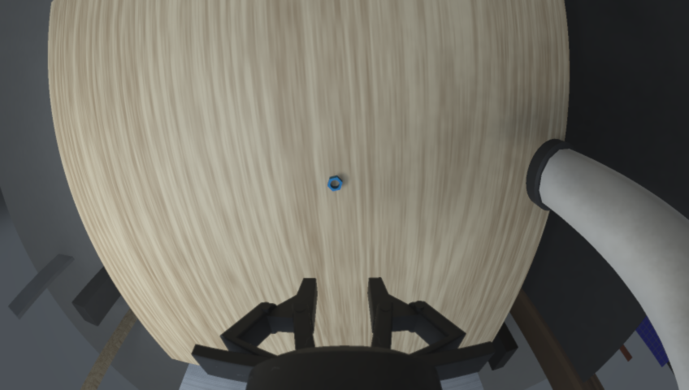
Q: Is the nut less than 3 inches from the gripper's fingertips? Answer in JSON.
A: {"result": false}
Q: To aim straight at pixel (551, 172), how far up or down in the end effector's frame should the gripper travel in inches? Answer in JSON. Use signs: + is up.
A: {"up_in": 1.1}
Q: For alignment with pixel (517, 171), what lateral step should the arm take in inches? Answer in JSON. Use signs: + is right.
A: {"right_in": 8.0}
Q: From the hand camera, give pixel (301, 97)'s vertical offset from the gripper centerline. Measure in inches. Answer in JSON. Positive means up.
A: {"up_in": 3.3}
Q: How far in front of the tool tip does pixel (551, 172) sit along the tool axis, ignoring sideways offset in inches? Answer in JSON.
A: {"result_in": 4.1}
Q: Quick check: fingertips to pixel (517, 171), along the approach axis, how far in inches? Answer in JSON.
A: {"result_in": 5.4}
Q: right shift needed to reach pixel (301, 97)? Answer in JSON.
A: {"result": false}
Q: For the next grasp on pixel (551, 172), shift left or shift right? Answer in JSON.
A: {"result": "right"}
